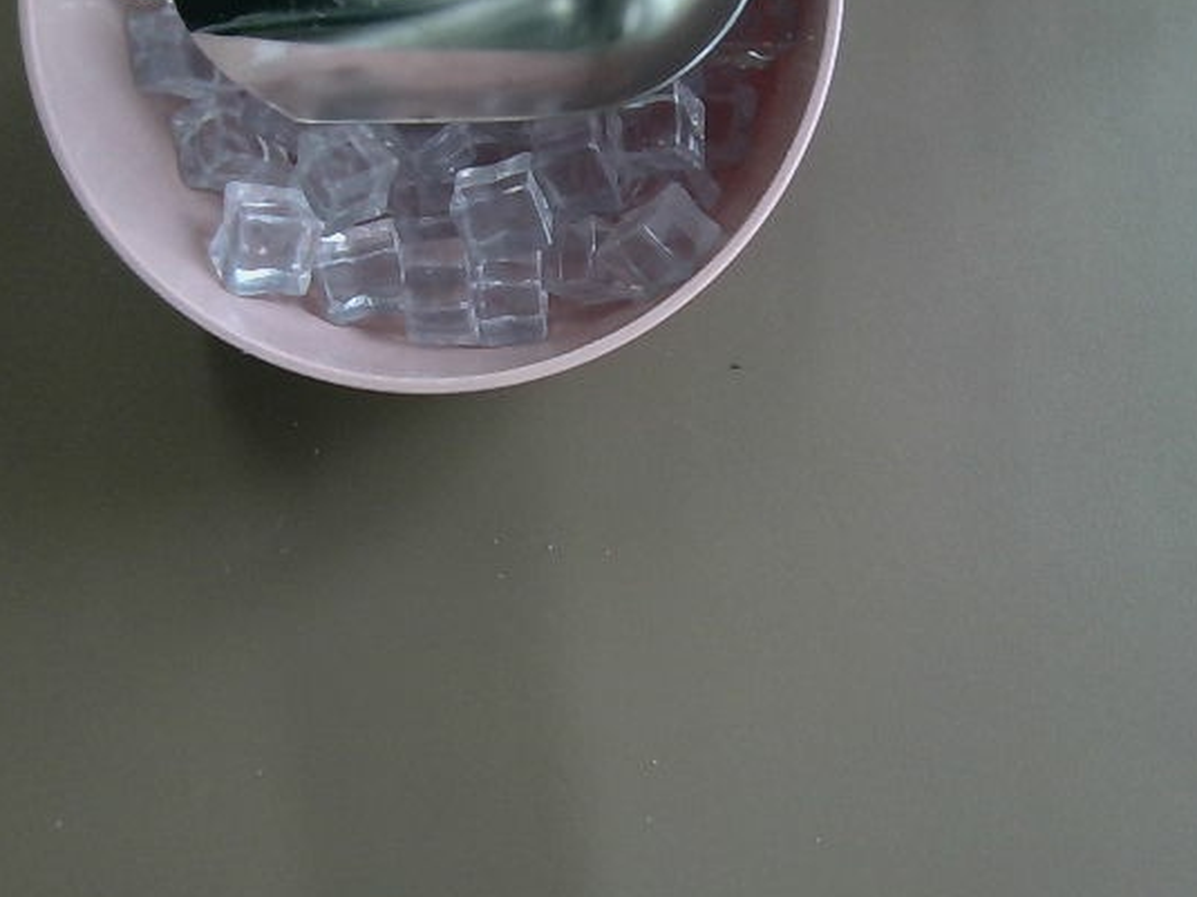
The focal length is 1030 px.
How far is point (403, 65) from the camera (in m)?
0.255
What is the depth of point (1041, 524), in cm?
34.1
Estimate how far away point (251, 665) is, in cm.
34.5
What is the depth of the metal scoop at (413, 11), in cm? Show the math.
Actual size ≈ 14.1 cm
Endpoints: (177, 11), (739, 11)
Size in the image = 739 − 177 = 562 px
Distance from the camera = focal length × actual size ÷ size in the image = 1030 × 14.1 ÷ 562 = 25.8 cm
